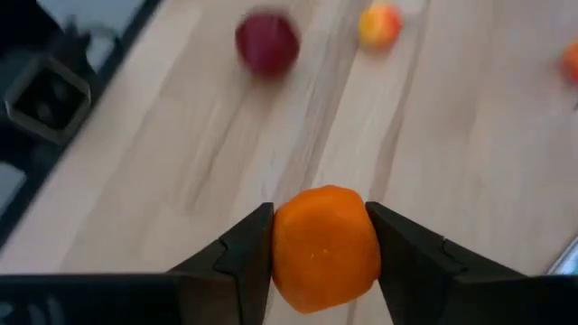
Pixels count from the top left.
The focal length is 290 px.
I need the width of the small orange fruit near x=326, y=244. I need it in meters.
0.033

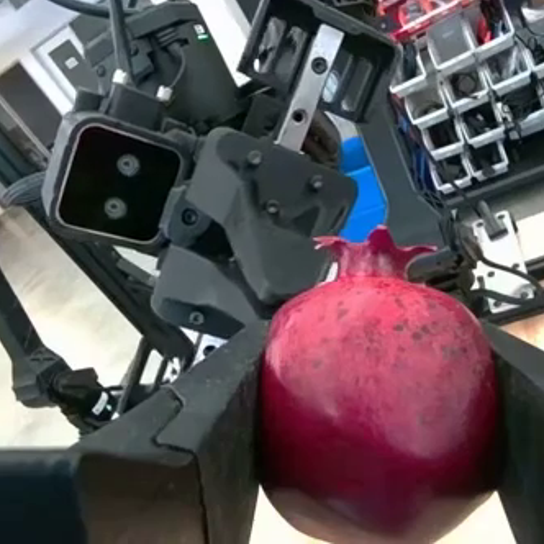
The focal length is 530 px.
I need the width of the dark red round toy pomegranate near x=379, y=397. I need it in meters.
0.042

